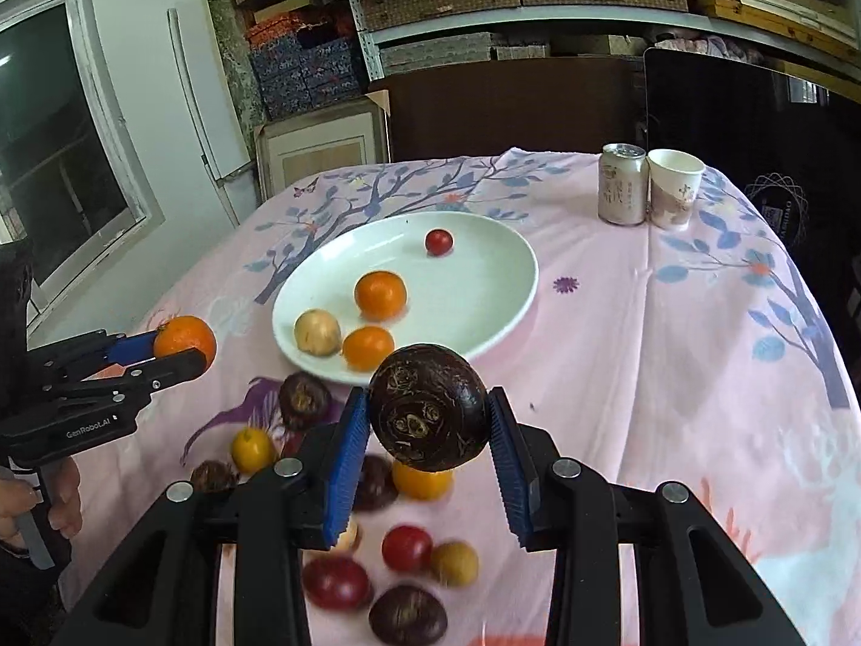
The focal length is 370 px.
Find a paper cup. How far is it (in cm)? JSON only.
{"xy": [674, 187], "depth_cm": 34.1}
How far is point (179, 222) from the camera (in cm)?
121.5
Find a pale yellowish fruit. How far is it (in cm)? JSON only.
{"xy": [318, 333], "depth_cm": 30.7}
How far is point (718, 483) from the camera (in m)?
0.17
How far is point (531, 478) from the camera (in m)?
0.07
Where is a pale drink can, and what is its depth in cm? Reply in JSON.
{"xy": [623, 184], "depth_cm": 37.7}
